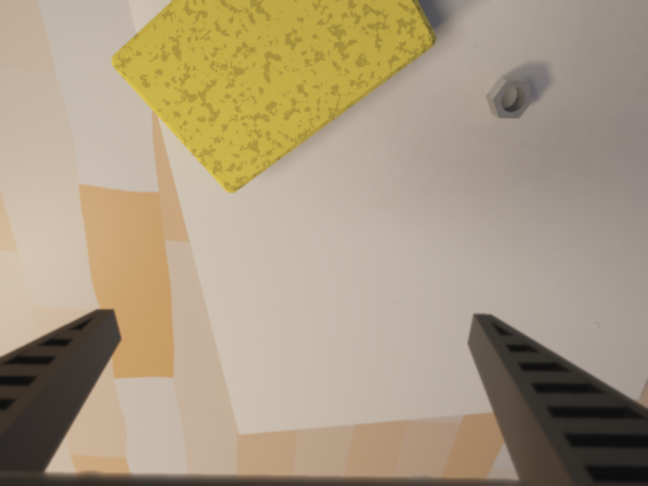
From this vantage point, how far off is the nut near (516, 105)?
Roughly 19.3cm from the viewpoint.
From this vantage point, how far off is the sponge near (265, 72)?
Roughly 16.0cm from the viewpoint.
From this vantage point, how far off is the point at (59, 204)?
Roughly 21.3cm from the viewpoint.
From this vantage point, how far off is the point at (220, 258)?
Roughly 22.9cm from the viewpoint.
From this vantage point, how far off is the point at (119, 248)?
Roughly 22.6cm from the viewpoint.
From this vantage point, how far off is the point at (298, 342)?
Roughly 26.0cm from the viewpoint.
